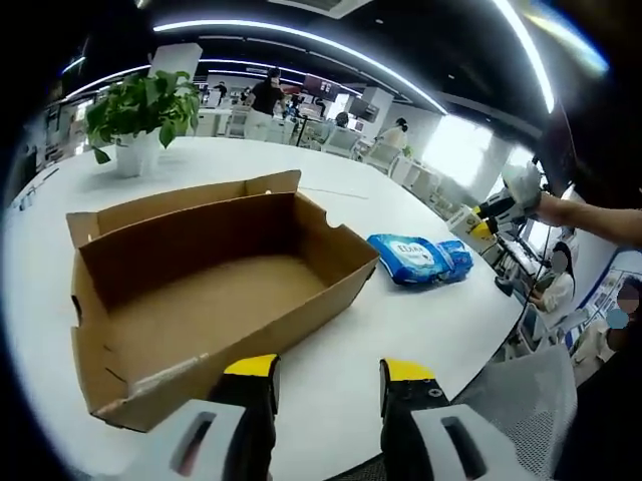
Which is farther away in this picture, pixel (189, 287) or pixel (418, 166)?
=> pixel (418, 166)
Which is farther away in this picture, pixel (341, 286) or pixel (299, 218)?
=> pixel (299, 218)
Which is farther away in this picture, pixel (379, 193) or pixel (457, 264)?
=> pixel (379, 193)
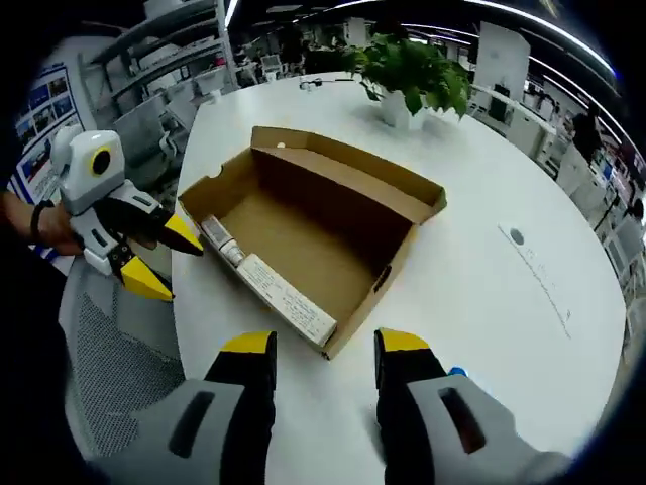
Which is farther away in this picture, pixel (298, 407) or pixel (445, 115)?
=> pixel (445, 115)
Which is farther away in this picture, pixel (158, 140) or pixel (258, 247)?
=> pixel (158, 140)
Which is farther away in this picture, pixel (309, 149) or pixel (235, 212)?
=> pixel (309, 149)
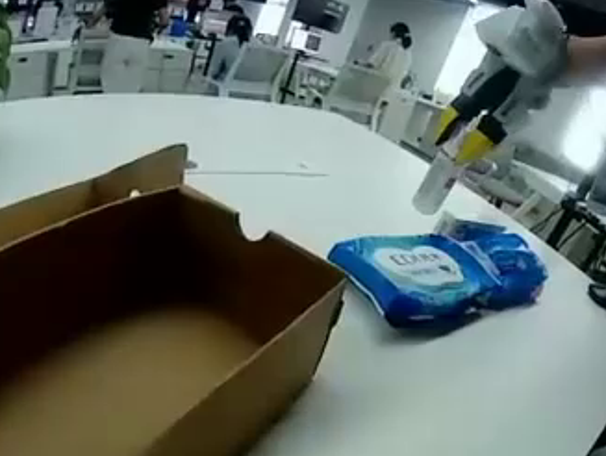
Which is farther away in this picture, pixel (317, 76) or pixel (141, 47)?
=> pixel (317, 76)
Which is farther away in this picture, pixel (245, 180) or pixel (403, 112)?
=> pixel (403, 112)
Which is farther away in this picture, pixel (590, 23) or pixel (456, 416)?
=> pixel (590, 23)
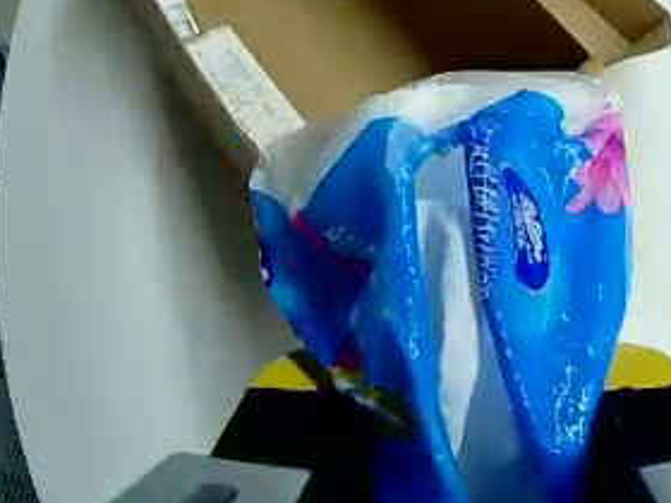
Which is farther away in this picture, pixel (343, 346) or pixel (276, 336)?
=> pixel (276, 336)
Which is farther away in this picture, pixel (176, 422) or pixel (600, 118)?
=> pixel (176, 422)
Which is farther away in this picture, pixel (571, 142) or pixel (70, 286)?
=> pixel (70, 286)
